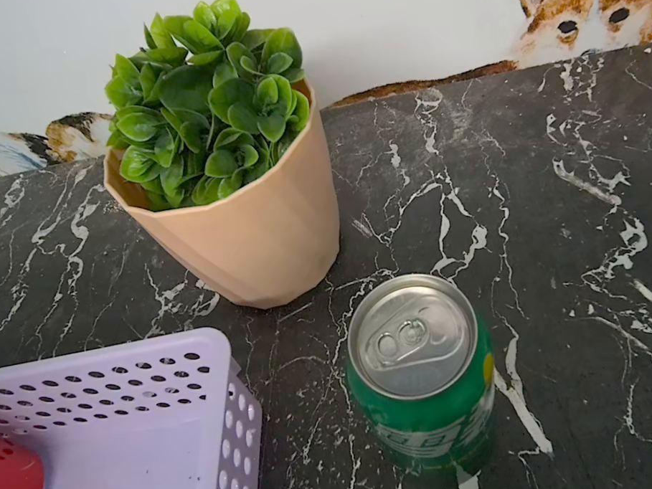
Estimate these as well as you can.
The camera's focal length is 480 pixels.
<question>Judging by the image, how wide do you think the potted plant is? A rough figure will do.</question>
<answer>My estimate is 134 mm.</answer>
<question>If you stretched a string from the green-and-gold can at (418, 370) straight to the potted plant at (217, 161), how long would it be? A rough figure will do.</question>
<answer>My estimate is 161 mm.</answer>
